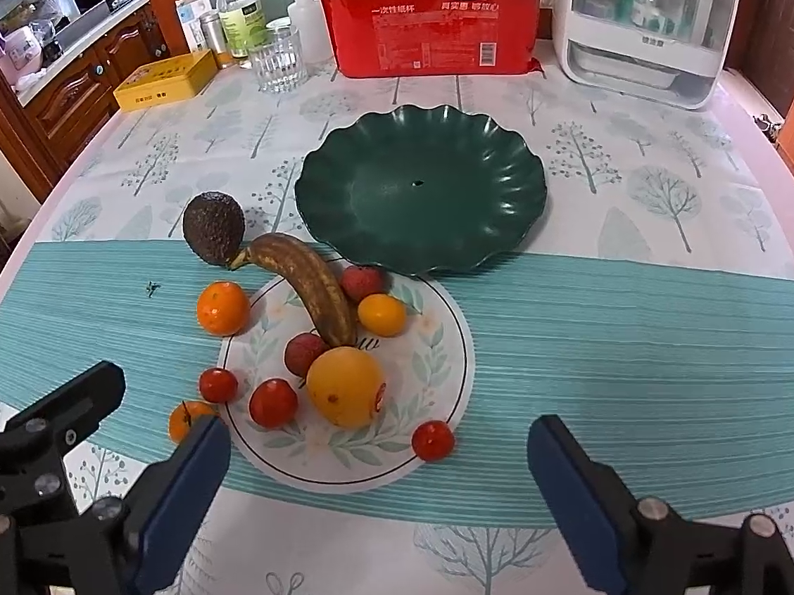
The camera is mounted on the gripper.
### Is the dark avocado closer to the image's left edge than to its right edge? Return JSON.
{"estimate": "yes"}

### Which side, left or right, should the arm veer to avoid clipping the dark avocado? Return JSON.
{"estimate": "right"}

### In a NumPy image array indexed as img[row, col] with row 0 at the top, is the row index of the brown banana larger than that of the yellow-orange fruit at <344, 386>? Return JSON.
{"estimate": "no"}

